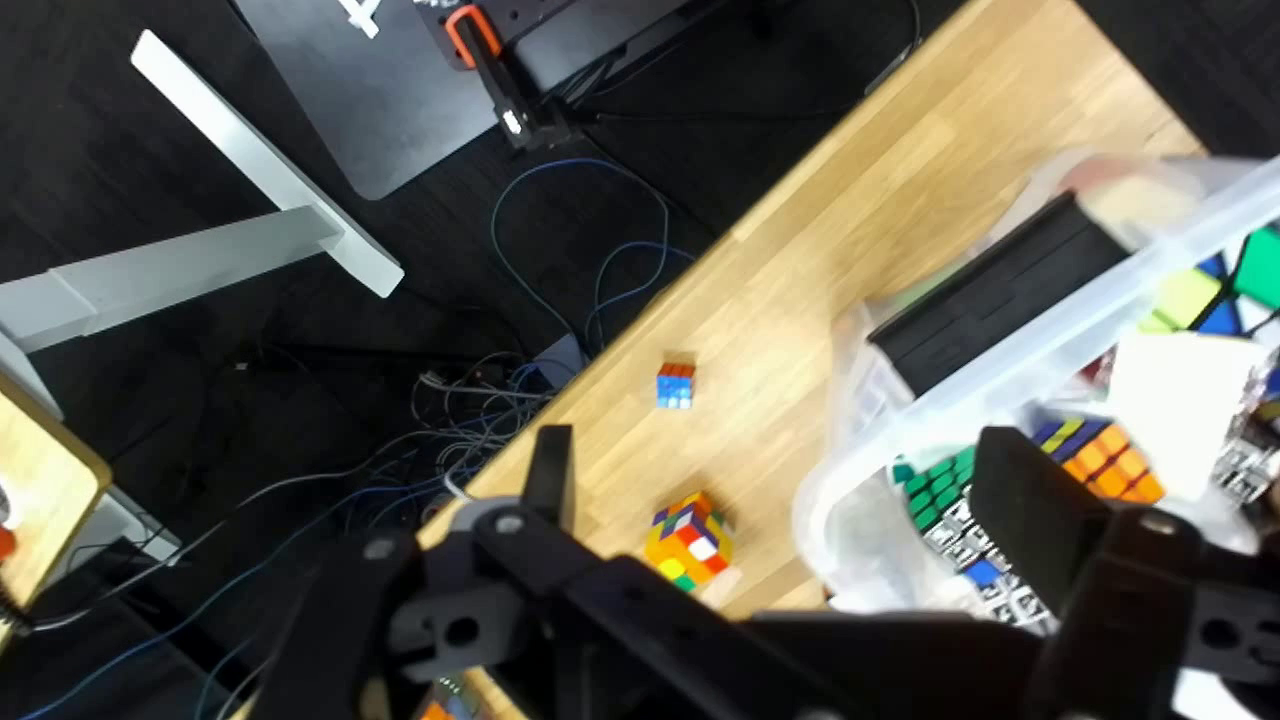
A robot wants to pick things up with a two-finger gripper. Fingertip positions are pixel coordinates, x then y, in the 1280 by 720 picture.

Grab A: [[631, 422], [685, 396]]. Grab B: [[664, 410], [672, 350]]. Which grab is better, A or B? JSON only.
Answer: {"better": "B", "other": "finger_hits_object"}

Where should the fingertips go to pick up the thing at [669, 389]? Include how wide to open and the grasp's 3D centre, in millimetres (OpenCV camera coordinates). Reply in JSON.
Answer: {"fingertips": [[649, 379], [704, 384]], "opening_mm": 49, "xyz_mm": [32, 17, 647]}

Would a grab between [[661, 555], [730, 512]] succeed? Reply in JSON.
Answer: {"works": true}

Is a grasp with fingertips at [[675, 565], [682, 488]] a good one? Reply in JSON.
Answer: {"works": true}

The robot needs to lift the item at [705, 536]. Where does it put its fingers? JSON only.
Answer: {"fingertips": [[642, 530], [739, 550]]}

